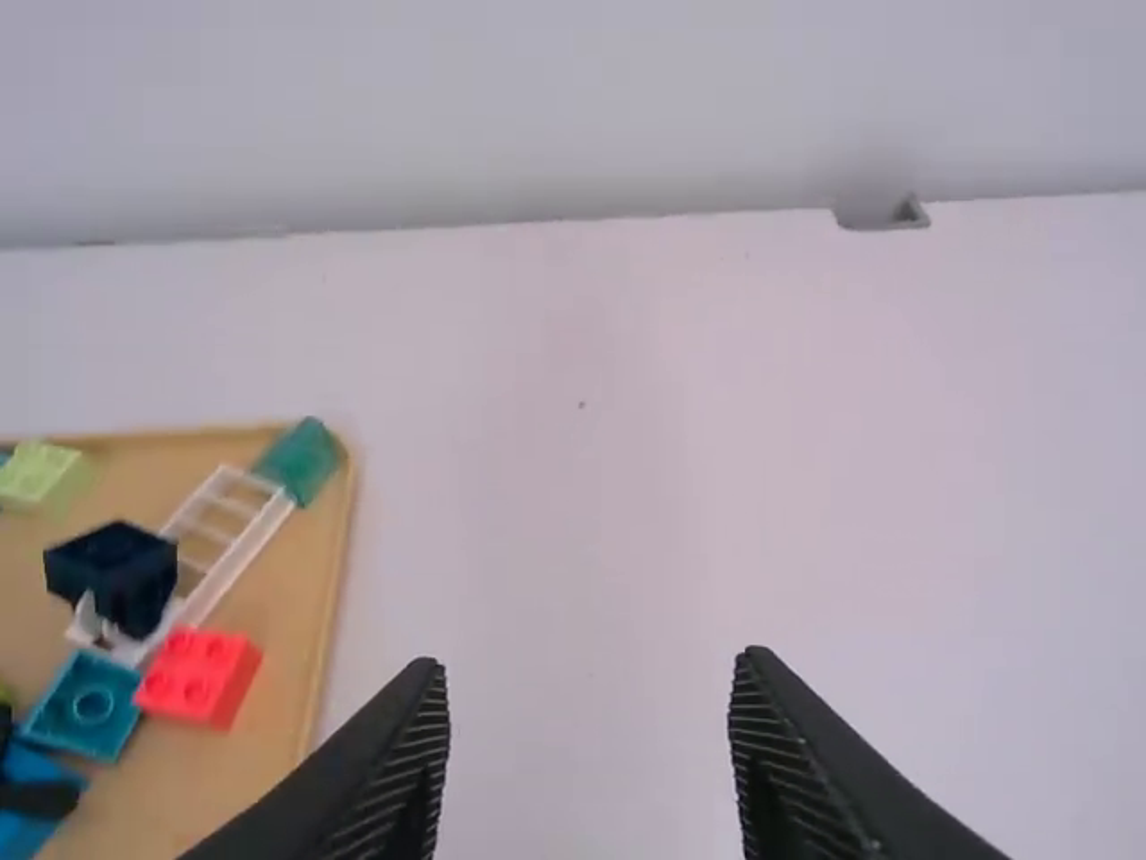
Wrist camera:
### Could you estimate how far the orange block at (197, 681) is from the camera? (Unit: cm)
26.8

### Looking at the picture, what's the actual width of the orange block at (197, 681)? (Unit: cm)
3.7

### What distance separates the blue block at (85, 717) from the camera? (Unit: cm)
25.9

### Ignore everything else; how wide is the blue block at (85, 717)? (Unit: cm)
3.2

